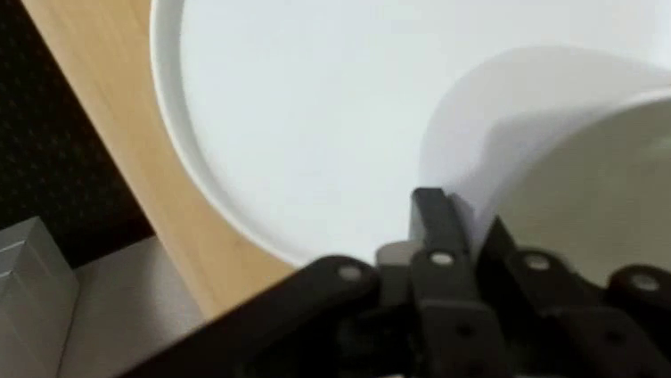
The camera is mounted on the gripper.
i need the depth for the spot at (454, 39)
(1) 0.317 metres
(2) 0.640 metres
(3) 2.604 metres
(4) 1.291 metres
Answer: (1)
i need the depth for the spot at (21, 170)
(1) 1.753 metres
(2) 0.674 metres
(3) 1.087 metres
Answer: (3)
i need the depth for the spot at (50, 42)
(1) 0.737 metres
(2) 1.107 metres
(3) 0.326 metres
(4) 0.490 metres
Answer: (3)
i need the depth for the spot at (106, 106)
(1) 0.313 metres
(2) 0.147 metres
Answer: (1)
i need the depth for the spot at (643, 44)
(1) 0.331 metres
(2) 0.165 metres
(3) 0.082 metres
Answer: (1)
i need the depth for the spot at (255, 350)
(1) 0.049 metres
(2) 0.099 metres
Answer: (2)
